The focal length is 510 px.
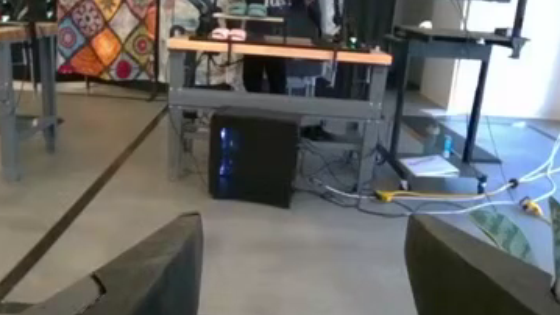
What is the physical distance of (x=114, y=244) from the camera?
2.352 m

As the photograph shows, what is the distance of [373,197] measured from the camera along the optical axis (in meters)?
3.080

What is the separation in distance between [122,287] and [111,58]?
5.550 metres

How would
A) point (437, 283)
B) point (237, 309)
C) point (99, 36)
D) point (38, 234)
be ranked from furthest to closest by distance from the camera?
point (99, 36) → point (38, 234) → point (237, 309) → point (437, 283)

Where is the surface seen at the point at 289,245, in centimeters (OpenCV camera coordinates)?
(4.2, 42.5, 245.0)

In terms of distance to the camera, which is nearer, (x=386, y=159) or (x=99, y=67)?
(x=386, y=159)

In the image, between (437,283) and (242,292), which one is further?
(242,292)

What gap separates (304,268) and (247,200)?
810 millimetres

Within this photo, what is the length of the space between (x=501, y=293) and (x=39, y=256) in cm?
239.8

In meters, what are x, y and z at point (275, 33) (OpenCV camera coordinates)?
(-0.029, -0.693, 2.815)

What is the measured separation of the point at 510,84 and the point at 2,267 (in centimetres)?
443.1

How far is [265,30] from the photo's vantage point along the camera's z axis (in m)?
2.827

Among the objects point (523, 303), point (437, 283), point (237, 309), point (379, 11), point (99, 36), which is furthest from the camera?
point (99, 36)

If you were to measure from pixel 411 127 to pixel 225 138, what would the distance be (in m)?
1.666

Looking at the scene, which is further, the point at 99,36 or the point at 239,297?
the point at 99,36

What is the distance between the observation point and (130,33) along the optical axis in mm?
5125

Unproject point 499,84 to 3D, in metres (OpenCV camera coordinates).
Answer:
(2.054, -0.681, 4.780)

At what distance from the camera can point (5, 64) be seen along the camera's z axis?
2.787 meters

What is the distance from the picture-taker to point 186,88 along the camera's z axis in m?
3.031

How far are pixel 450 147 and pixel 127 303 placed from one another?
3.687 metres

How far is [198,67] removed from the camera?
10.388 ft

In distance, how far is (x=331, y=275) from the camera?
2.216 m

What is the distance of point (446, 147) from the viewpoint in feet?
11.663
